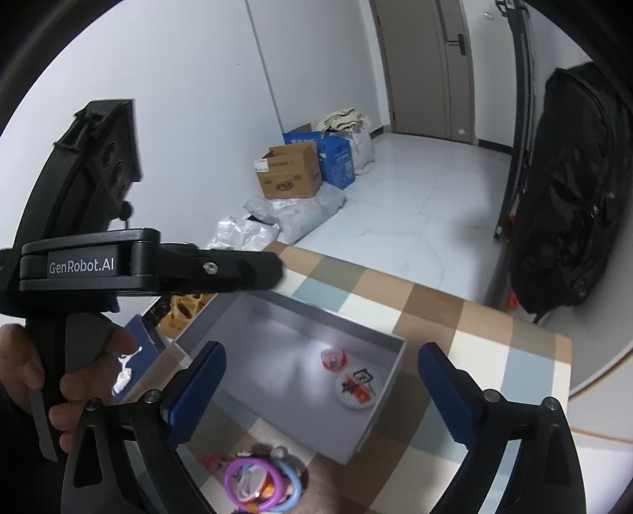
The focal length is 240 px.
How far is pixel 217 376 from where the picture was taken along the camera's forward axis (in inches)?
3.60

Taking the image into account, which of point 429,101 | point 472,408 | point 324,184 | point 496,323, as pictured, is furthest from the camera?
point 429,101

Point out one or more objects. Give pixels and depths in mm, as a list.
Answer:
- blue box (336, 156): 1175 mm
- grey box (392, 380): 150 mm
- cardboard box (289, 176): 1021 mm
- round white badge (356, 388): 193 mm

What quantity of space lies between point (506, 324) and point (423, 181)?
1309 millimetres

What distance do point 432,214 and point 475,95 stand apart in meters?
1.498

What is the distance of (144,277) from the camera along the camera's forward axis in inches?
2.37

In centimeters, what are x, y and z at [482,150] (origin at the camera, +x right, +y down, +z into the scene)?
(138.2, -107.5, 158.0)

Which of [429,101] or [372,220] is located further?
[429,101]

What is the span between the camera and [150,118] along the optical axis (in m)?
0.592

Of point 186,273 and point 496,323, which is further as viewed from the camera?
point 496,323

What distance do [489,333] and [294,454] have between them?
21.8cm

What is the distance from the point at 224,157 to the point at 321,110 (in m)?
0.802

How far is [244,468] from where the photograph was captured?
0.149m

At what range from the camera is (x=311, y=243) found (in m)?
1.045

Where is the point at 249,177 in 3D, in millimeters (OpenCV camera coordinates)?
(-363, -479, 1099)

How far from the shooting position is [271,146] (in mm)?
1134

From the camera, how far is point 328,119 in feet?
3.968

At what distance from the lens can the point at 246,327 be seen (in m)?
0.268
